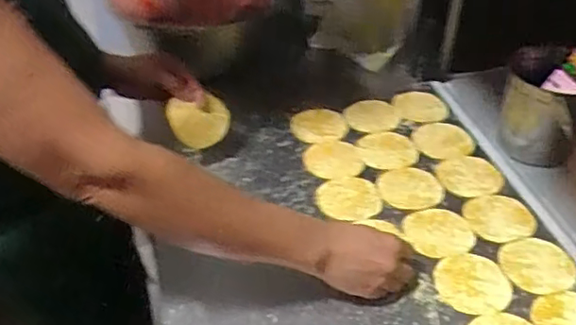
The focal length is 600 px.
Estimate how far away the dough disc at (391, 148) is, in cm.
87.8
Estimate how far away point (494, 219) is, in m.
0.77
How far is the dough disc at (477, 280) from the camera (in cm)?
69.1
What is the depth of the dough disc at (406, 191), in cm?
82.2
